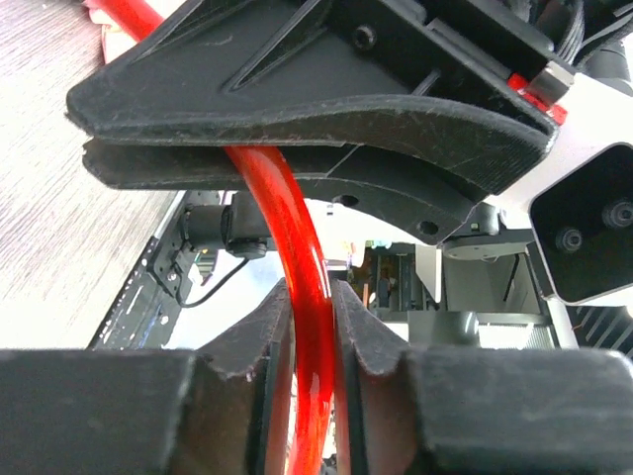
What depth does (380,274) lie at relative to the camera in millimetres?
3756

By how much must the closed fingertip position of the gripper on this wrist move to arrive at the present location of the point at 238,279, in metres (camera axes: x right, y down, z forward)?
(-0.142, 0.058, 0.569)

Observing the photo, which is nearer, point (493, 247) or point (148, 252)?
point (493, 247)

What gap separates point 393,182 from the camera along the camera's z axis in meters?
0.129

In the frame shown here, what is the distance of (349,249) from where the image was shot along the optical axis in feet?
3.468

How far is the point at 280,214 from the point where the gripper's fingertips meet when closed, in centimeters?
5.0

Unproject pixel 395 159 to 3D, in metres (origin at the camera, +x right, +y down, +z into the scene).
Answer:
(0.027, -0.027, 0.132)

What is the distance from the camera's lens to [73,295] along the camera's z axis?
358mm

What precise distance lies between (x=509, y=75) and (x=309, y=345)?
0.316ft

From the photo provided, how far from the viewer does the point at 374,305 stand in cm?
362.2

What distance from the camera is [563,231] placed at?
0.134 metres

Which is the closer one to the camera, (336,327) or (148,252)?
(336,327)

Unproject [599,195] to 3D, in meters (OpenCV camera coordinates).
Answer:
(0.091, -0.014, 0.123)

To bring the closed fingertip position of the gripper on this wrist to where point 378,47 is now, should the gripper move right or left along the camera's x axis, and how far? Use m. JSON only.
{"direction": "right", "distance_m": 0.020}

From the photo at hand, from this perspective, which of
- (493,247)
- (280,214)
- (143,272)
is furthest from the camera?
(143,272)

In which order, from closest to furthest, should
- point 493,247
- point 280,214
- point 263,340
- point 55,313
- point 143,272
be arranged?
point 263,340 → point 280,214 → point 55,313 → point 493,247 → point 143,272

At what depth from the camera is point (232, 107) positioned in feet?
0.317

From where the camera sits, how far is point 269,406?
0.062 metres

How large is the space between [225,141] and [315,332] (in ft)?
0.189

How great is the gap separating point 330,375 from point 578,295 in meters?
0.087

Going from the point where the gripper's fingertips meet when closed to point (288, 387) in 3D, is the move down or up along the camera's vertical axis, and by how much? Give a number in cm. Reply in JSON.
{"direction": "down", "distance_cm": 2.4}

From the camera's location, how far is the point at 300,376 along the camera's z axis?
0.371 feet

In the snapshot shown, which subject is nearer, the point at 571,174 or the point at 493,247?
the point at 571,174

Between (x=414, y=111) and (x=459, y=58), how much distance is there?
2.0 cm

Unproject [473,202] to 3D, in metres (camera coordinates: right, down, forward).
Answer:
(0.056, -0.013, 0.137)

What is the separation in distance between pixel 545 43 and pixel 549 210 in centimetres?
5.8

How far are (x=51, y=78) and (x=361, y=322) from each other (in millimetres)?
382
